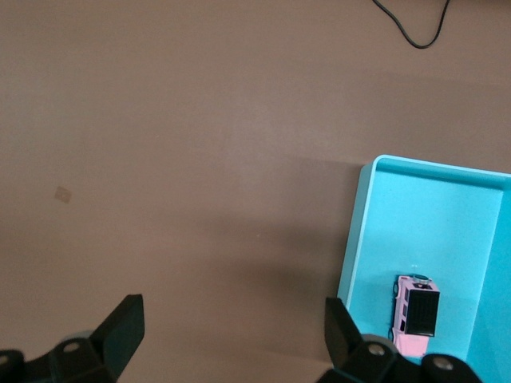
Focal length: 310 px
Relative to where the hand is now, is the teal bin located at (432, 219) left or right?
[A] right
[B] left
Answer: [A]
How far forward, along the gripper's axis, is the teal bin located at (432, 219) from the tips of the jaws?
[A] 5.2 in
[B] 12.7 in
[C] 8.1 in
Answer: [B]
